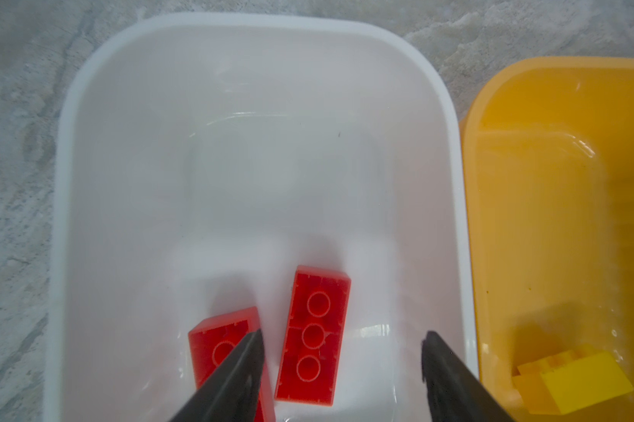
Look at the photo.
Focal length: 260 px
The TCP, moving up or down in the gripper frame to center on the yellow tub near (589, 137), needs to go 1.6 inches up.
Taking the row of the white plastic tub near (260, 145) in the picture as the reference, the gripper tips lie below it.
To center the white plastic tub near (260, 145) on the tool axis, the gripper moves 2.0 inches to the left and 1.6 inches up.
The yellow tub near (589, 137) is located 8.9 inches from the end effector's fingertips.
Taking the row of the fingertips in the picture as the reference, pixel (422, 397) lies below it.
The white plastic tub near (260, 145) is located 4.8 inches from the end effector's fingertips.
